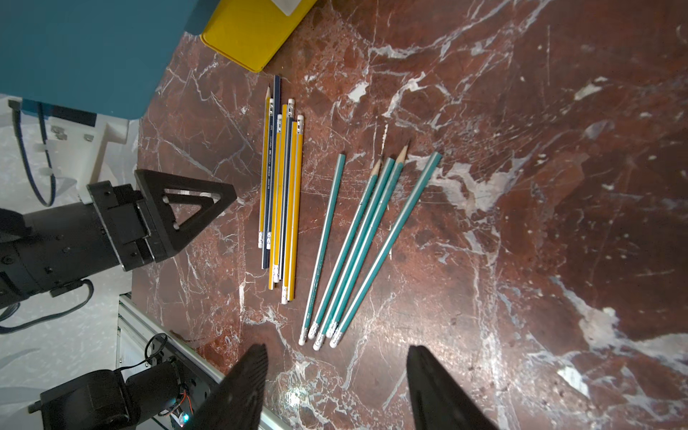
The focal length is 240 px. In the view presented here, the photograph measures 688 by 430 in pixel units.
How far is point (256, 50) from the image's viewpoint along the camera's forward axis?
27.1cm

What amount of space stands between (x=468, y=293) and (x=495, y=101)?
12.8 centimetres

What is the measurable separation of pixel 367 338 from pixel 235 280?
0.198m

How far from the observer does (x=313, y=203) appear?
0.842 ft

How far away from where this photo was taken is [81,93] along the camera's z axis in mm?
119

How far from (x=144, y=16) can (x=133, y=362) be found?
0.647m

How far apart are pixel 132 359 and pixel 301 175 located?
0.568 metres

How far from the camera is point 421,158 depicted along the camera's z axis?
195 millimetres

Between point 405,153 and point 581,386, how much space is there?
177mm

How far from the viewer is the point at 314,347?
0.246 meters

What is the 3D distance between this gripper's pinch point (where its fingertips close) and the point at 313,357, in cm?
18.3

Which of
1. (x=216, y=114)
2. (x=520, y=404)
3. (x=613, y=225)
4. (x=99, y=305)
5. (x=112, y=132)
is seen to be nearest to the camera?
(x=613, y=225)

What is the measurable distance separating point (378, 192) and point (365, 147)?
43 millimetres

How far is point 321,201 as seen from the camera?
25.0cm

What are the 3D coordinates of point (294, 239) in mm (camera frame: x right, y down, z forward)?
(-45, 24, 264)

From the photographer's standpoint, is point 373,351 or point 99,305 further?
point 99,305

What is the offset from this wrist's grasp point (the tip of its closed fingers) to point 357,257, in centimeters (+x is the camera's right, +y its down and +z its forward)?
(1.9, -1.6, 12.4)

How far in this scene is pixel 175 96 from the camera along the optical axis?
431 millimetres

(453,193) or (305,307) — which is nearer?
(453,193)

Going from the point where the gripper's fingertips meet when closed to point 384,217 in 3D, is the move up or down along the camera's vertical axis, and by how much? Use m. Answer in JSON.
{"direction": "up", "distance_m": 0.050}

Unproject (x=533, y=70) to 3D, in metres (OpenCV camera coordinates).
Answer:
(0.128, -0.089, 0.157)

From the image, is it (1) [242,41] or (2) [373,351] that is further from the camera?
(1) [242,41]

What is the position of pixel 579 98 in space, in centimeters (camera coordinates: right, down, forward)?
(14.6, -6.6, 14.5)

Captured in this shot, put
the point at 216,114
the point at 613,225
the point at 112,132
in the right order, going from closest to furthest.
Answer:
1. the point at 613,225
2. the point at 112,132
3. the point at 216,114

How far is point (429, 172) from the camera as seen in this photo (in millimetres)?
187

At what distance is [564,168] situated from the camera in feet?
0.487

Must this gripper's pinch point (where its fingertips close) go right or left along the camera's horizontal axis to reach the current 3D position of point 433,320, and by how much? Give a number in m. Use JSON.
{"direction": "right", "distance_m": 0.076}
